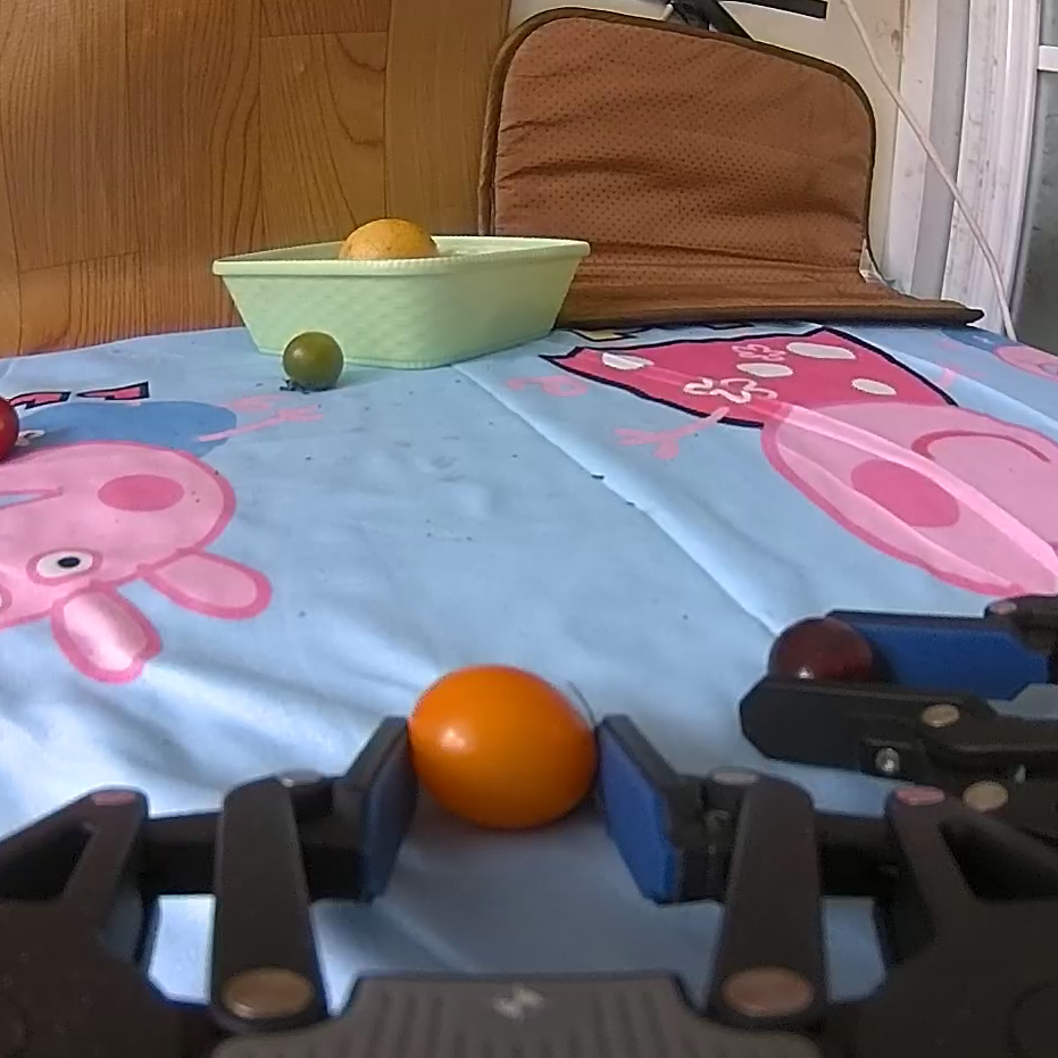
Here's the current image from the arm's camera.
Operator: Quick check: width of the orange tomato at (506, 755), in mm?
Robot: I'd put it at 31 millimetres.
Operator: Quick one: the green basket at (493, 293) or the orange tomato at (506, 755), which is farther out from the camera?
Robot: The green basket is further.
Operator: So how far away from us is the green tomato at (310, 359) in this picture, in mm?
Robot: It's about 366 millimetres away.
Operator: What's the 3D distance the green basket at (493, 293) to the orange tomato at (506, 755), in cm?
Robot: I'd say 32 centimetres.
